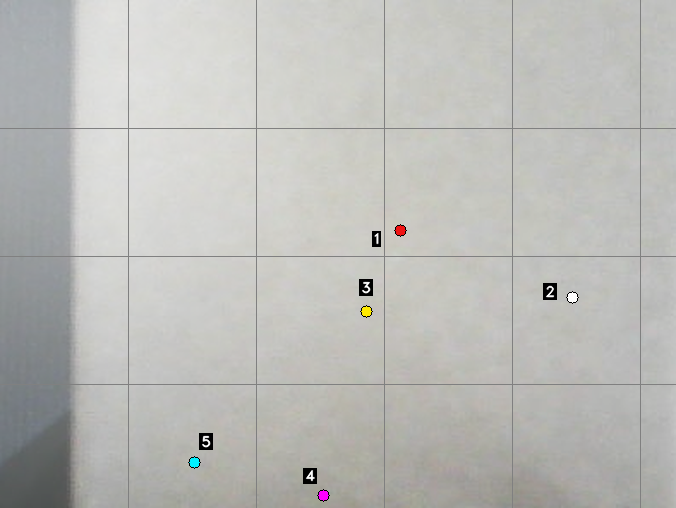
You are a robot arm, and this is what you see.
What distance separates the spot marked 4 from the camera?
7.5 cm
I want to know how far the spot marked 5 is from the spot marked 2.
3.6 cm
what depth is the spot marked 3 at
7.7 cm
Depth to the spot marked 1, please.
7.8 cm
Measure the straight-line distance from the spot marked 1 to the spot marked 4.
2.4 cm
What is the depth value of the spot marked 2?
7.5 cm
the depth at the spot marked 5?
7.6 cm
